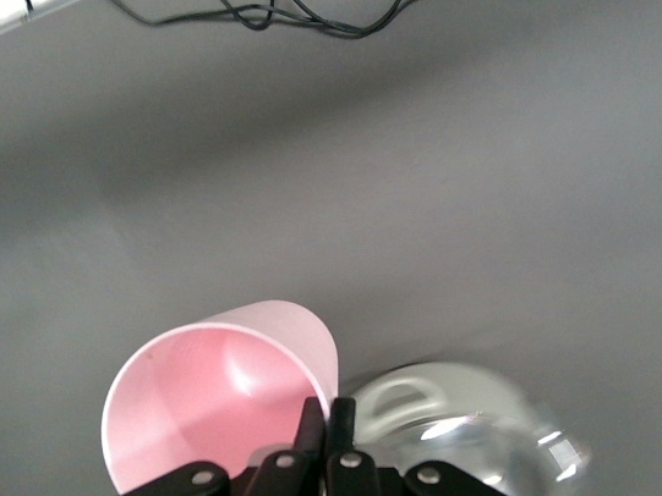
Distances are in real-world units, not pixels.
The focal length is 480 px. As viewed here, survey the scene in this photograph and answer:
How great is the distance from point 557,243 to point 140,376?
1.496 feet

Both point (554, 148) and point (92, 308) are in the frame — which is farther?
point (92, 308)

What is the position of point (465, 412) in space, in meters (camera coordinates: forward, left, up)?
(0.392, -0.115, -0.140)

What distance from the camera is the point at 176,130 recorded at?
0.49 meters

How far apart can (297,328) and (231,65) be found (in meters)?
0.38

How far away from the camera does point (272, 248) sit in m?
0.51

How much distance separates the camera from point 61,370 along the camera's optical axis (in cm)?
53.1

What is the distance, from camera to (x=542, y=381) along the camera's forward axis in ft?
1.69

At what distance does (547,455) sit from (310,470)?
1.218 feet

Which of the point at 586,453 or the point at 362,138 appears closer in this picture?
the point at 362,138

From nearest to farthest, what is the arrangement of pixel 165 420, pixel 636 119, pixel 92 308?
pixel 165 420 → pixel 636 119 → pixel 92 308

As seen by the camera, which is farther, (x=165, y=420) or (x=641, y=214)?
(x=641, y=214)

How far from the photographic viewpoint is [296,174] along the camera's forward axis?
1.623 ft

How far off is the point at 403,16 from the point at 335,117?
4.66 inches

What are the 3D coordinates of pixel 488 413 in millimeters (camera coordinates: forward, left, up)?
(396, -136, -143)

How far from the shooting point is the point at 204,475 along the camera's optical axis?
111 millimetres

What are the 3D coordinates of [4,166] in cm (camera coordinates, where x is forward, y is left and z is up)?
(50.4, 33.8, 8.4)

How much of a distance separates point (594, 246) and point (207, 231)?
0.41m

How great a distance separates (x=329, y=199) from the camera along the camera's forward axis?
0.50 meters

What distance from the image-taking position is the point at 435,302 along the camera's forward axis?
0.51m

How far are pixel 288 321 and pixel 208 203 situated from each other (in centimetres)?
35.2

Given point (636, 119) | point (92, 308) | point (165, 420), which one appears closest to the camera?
point (165, 420)

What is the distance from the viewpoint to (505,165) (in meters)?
0.49
